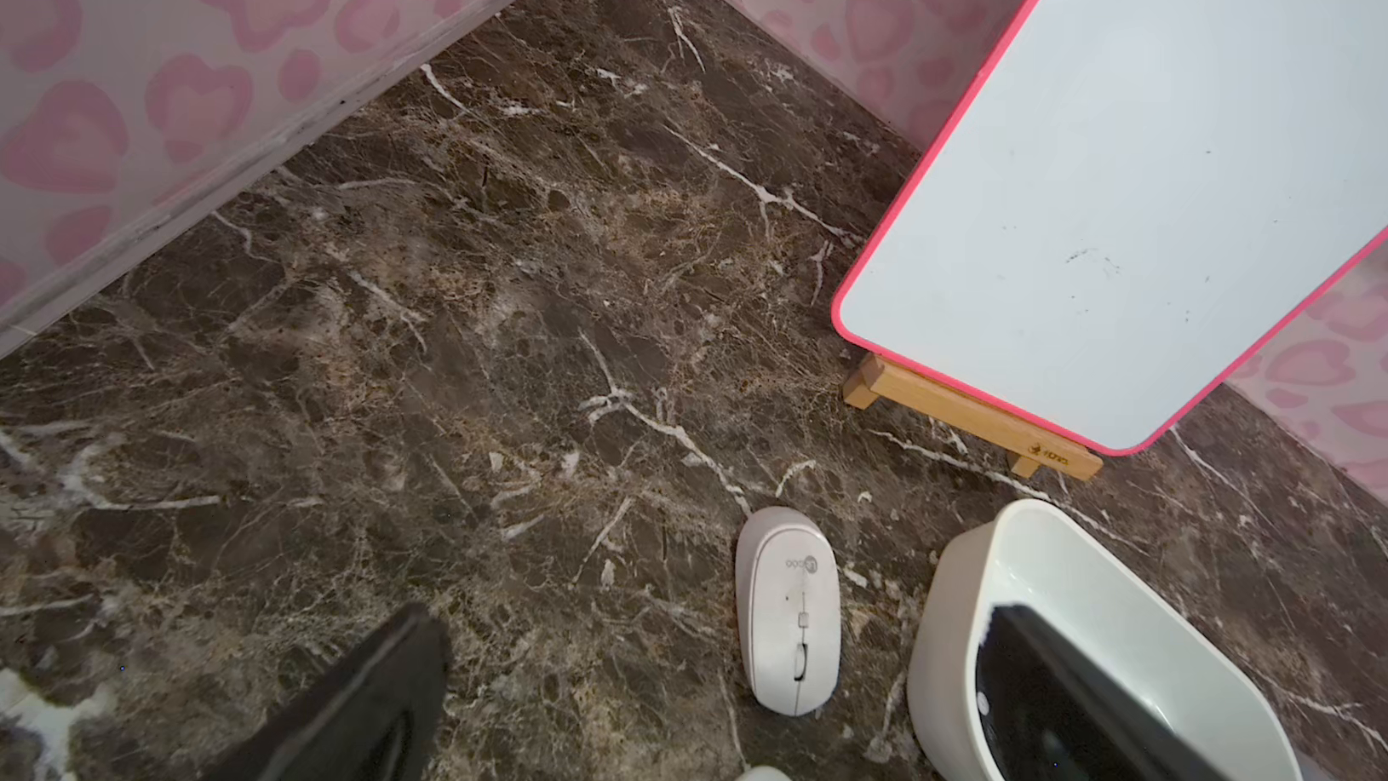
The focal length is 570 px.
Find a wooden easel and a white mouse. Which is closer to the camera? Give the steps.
Wooden easel: at (879, 380), depth: about 36.9 cm
White mouse: at (788, 593), depth: about 30.8 cm
Compare the depths: 30.8 < 36.9
Closer: white mouse
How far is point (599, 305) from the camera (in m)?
0.373
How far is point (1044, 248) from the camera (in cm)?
33.6
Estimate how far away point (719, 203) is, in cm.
45.7
